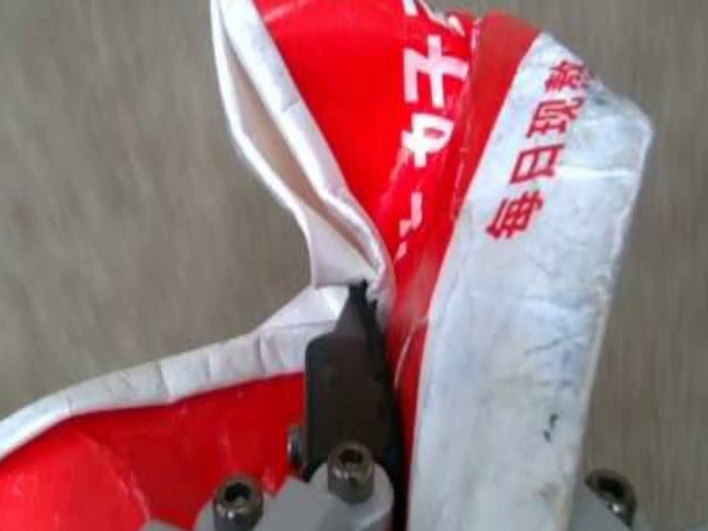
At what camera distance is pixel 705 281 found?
21.4 centimetres

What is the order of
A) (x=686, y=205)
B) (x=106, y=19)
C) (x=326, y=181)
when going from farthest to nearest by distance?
(x=106, y=19), (x=686, y=205), (x=326, y=181)

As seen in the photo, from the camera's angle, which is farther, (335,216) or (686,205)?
(686,205)

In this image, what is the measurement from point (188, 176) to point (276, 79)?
0.134 metres

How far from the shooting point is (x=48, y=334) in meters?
0.266

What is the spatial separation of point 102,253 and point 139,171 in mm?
36

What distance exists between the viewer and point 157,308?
258 millimetres

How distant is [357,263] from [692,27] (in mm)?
176

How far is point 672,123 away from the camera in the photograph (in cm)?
23.2

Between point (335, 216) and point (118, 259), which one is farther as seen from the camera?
point (118, 259)

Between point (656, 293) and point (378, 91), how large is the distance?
0.430ft

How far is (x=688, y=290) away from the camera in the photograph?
0.215 metres

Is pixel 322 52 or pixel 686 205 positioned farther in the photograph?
pixel 686 205

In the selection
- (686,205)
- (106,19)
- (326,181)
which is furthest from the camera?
(106,19)

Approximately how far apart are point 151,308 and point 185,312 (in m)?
0.018

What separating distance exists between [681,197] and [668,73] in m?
0.041

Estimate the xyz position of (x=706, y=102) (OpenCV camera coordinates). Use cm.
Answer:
(13.8, -4.7, 23.1)

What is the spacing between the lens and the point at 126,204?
0.909ft

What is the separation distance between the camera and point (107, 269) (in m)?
0.269

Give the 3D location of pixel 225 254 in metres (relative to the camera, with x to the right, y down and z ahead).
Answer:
(-0.059, -0.004, 0.258)

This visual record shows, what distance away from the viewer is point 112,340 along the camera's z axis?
0.258m

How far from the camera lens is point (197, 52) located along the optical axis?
0.960 feet

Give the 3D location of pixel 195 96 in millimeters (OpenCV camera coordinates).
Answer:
(-80, -63, 286)
